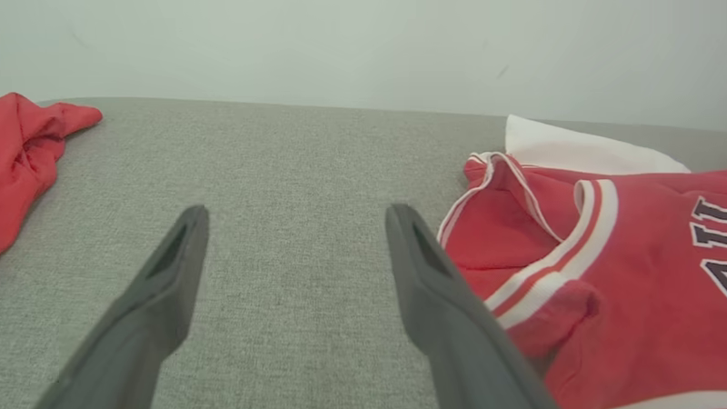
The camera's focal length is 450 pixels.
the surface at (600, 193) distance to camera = 9.7 inches
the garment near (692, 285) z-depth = 9.7 inches
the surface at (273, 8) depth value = 21.6 inches
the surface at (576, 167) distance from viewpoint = 13.2 inches
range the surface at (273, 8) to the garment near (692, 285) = 19.8 inches
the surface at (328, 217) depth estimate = 11.1 inches
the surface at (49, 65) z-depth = 21.9 inches
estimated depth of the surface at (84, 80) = 22.5 inches
